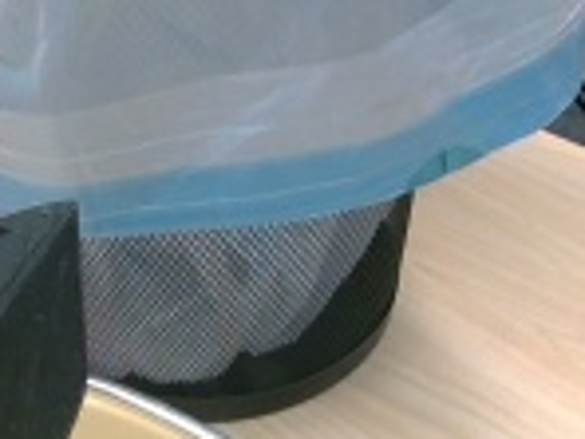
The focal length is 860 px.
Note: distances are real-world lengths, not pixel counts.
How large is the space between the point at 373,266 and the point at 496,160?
191 millimetres

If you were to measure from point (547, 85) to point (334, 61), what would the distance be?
0.272 ft

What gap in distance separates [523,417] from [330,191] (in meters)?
0.17

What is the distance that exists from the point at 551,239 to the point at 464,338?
3.90 inches

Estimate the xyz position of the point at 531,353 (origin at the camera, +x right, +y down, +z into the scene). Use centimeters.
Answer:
(11.1, 6.2, 40.3)

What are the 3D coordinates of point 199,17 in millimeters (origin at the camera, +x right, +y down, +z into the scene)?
(-25, -54, 229)

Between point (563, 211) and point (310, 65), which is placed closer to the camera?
point (310, 65)

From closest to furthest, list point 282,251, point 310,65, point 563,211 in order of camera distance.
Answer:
point 310,65
point 282,251
point 563,211

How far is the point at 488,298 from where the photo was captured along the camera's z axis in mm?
435

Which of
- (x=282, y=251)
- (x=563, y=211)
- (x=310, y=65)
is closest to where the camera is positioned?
(x=310, y=65)

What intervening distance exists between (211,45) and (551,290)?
27.0 centimetres

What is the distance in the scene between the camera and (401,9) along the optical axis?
0.24m

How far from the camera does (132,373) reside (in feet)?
1.18

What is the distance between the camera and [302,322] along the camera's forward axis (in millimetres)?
365

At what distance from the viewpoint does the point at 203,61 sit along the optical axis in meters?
0.24

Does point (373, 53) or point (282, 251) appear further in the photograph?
point (282, 251)

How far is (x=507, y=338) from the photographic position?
41.1 centimetres

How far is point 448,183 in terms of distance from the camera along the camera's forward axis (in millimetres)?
520

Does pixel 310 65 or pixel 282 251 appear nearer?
pixel 310 65

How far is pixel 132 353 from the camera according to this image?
0.35 m

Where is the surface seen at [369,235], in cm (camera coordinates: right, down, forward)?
(3.3, 0.7, 37.2)

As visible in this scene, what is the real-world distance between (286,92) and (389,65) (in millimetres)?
31

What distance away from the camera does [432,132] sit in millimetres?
265
